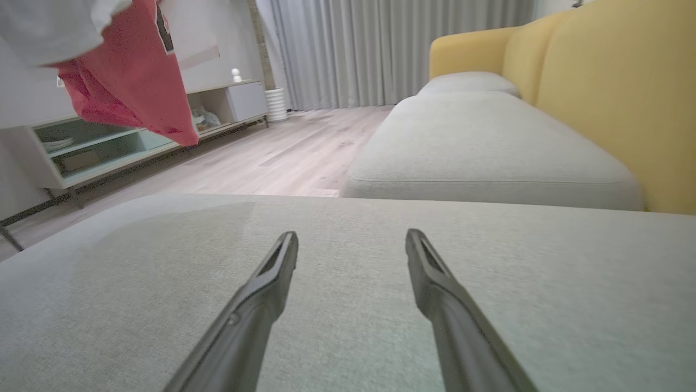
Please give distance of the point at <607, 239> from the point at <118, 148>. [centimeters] 248 centimetres
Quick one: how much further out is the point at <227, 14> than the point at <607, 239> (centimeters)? 245 centimetres
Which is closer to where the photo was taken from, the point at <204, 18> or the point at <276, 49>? the point at <204, 18>
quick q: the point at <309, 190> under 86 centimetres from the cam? no
